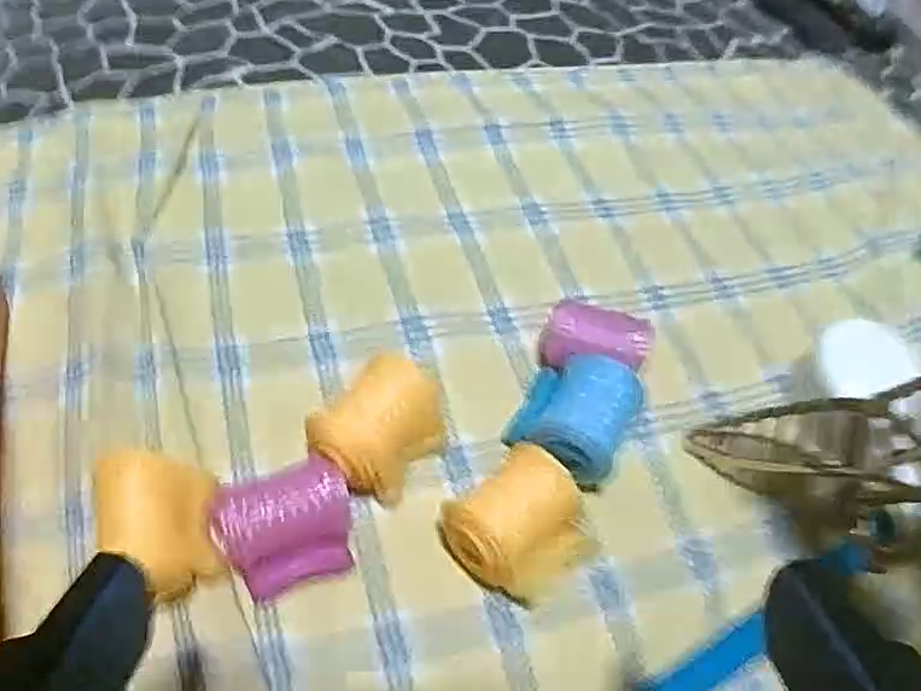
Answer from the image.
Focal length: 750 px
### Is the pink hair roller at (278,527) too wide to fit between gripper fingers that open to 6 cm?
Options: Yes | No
No

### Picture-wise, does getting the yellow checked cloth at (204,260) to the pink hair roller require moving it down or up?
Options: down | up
down

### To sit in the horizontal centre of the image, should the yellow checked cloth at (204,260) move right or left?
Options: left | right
right

